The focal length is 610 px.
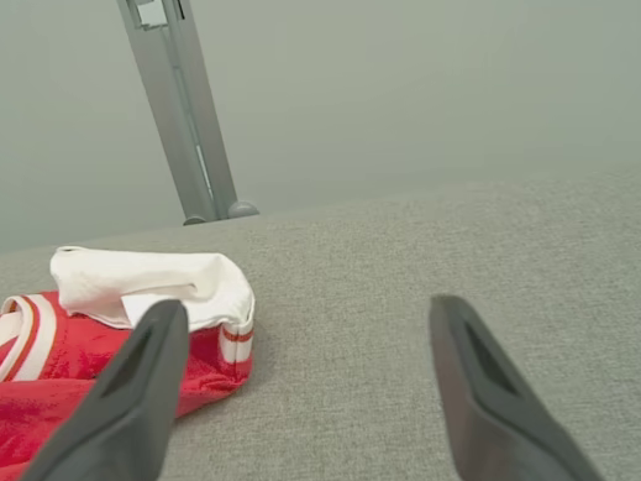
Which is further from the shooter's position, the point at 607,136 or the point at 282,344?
the point at 607,136

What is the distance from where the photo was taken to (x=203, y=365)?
269 millimetres

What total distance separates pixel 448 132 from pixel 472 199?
0.326m

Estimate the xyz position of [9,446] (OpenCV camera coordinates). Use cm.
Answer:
(-12.3, 8.1, 23.0)

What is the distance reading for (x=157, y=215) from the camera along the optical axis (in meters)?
0.776

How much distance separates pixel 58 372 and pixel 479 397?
0.790 ft

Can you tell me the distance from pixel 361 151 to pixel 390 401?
51.9 cm

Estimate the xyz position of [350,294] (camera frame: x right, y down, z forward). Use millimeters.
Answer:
(16, 30, 330)

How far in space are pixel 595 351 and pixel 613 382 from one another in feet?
0.063

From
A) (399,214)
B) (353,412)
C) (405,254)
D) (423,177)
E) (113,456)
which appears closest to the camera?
(113,456)

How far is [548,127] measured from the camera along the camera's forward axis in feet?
2.385

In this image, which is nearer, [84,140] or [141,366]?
[141,366]

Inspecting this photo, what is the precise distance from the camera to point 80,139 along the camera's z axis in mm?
723

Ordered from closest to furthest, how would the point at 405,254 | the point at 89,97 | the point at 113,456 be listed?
1. the point at 113,456
2. the point at 405,254
3. the point at 89,97

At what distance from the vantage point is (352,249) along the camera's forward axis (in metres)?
0.378

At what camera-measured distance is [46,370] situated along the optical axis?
0.274 m

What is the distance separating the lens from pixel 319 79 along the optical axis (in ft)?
2.307

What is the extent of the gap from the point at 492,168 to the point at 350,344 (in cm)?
51.7

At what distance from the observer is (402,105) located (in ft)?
2.351

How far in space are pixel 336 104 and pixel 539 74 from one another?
22.6cm

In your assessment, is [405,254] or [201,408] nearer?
[201,408]

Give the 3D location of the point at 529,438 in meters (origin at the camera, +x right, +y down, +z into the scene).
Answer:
(0.027, 0.025, 0.078)

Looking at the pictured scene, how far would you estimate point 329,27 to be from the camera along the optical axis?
676 millimetres
